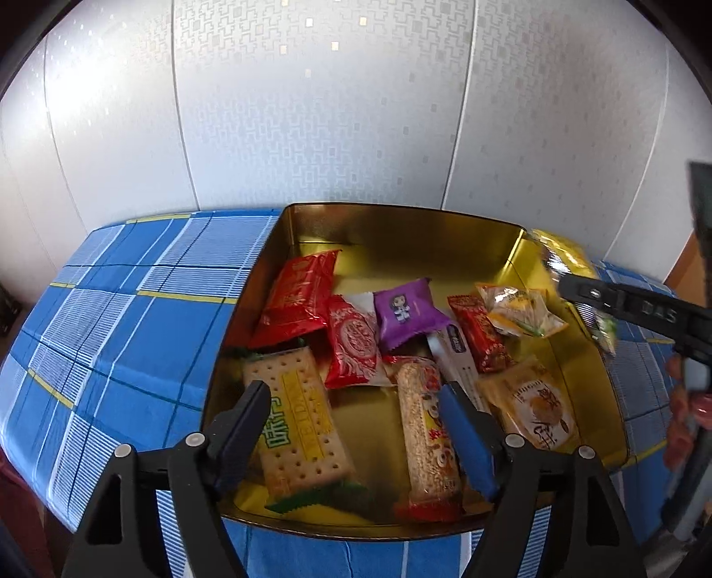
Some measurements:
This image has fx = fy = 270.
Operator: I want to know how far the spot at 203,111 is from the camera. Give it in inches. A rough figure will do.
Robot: 10
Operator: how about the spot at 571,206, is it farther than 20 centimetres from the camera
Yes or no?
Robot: Yes
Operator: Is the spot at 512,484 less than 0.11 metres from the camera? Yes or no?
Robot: Yes
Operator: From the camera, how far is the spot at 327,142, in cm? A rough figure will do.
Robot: 31
